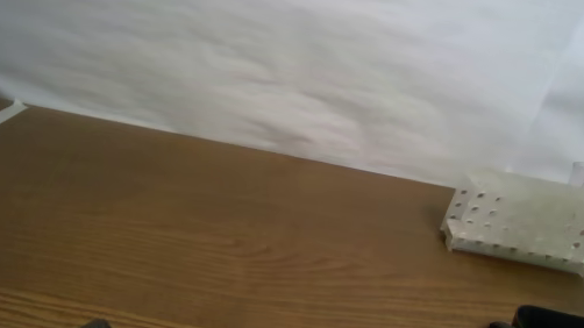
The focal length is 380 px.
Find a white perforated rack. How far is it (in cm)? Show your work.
Pixel: (521, 218)
Endpoints: (526, 262), (542, 181)
Apparent size = sqrt((542 - 526)^2 + (262 - 181)^2) = 83 px
Real size ≈ 10.4 cm
Depth = focal length * real size / apparent size = 380 * 10.4 / 83 = 47.6 cm
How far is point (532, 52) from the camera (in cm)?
53.0
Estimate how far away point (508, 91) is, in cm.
55.6
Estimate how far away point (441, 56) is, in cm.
54.0
